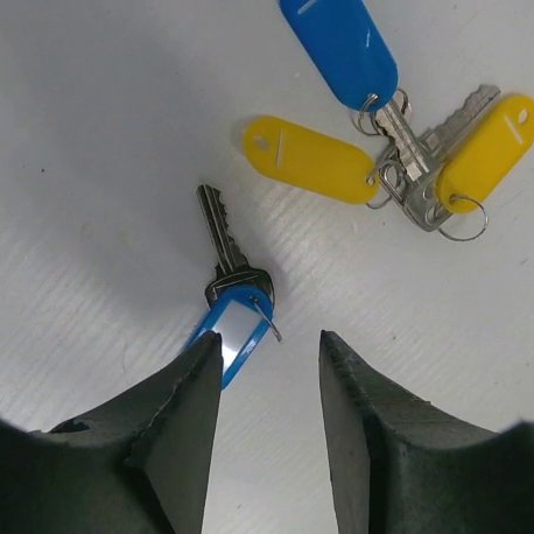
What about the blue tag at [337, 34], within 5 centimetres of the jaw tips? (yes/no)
No
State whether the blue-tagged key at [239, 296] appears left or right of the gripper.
Left, as far as I can tell.
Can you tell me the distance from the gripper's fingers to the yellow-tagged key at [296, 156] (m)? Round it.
Estimated at 0.06 metres.
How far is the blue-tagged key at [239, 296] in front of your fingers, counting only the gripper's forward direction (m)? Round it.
0.02 metres from the fingertips.
